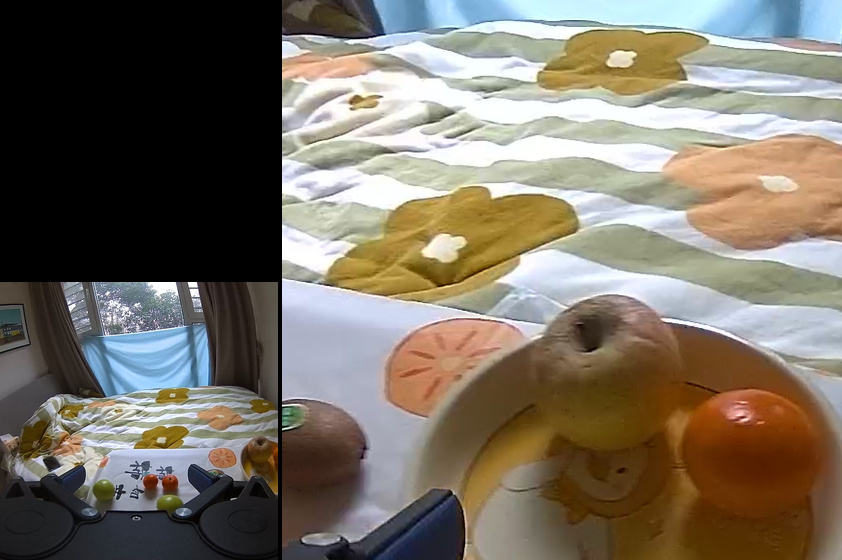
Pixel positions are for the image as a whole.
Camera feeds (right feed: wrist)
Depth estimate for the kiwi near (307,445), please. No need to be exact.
approx. 32 cm

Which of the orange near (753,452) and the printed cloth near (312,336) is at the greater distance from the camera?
the printed cloth

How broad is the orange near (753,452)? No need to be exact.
approx. 6 cm

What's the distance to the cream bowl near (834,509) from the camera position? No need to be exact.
approx. 30 cm

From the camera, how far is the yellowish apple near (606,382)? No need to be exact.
approx. 31 cm

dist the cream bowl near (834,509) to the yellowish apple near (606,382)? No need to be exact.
approx. 11 cm

